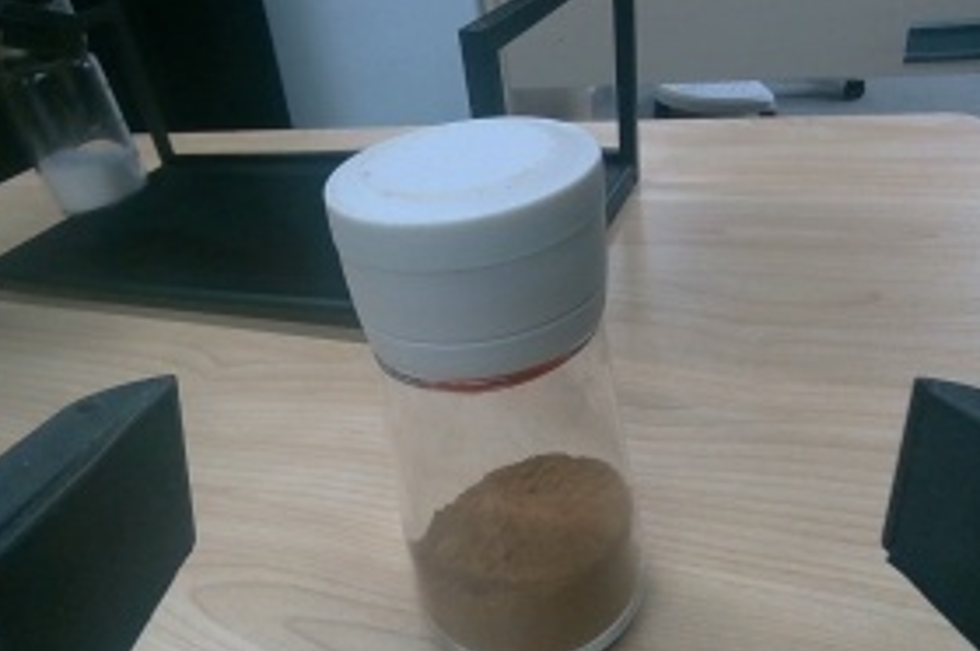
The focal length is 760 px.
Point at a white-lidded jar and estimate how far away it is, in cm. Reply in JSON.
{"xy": [467, 204], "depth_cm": 13.0}
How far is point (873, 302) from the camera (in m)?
0.330
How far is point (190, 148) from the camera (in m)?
0.753
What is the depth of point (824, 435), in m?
0.266
